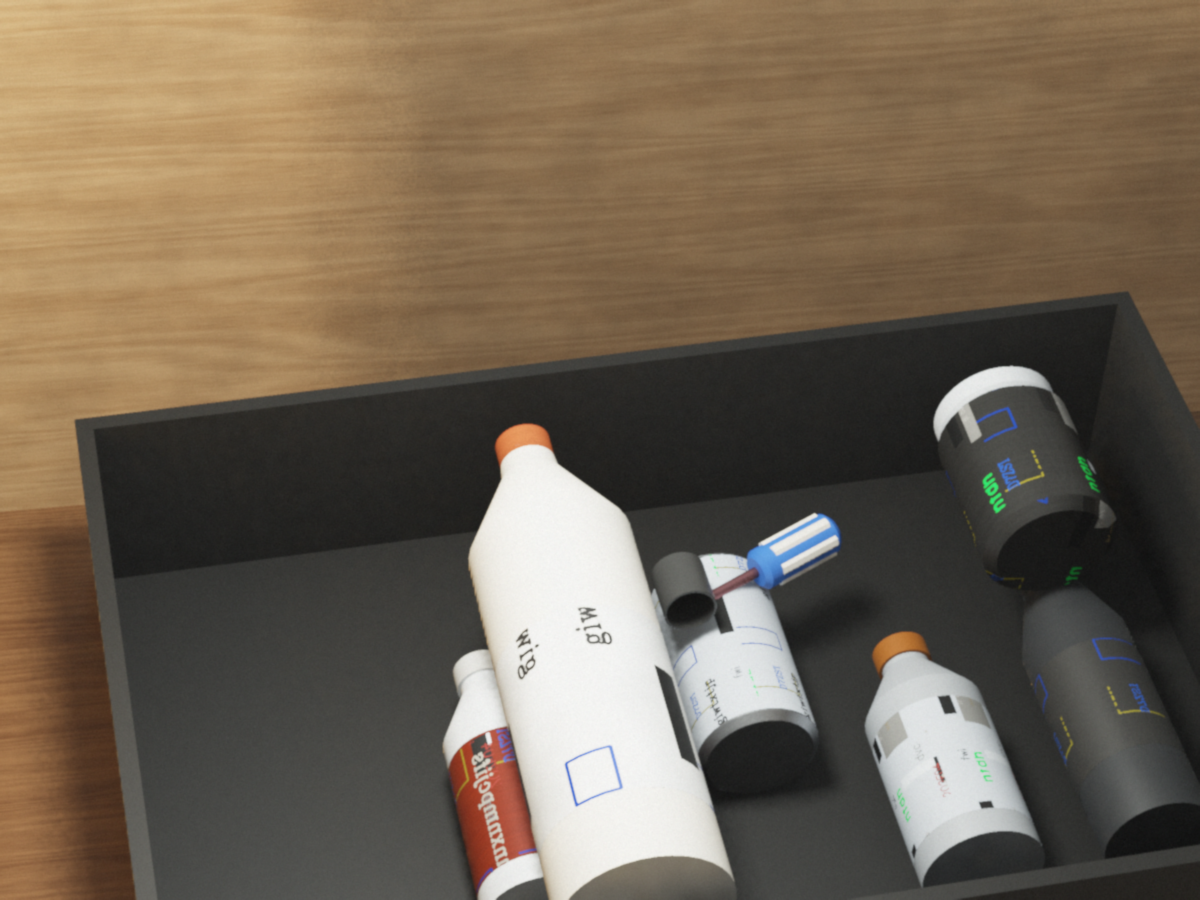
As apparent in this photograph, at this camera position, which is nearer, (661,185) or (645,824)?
(645,824)

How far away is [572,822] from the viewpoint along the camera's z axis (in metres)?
1.43

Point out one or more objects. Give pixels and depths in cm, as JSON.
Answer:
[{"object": "bottle", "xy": [1109, 723], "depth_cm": 156.7}]

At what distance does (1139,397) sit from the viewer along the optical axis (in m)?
1.70

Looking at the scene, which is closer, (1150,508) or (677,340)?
(1150,508)

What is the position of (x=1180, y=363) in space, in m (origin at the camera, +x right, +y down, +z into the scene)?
(0.438, -0.065, 2.268)

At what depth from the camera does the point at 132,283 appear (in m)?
2.06

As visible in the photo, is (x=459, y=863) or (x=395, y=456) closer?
(x=459, y=863)

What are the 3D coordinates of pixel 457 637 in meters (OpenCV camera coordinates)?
(-0.079, 0.104, 1.675)

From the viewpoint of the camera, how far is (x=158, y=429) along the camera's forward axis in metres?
1.63

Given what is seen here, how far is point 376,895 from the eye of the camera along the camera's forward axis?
1.54 m

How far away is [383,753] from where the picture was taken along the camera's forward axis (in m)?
1.61

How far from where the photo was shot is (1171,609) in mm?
1694

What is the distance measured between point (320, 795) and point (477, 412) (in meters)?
0.23

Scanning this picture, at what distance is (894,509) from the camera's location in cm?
175.8

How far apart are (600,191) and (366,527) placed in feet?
1.44

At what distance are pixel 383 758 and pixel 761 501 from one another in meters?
0.29

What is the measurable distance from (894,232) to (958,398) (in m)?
0.49
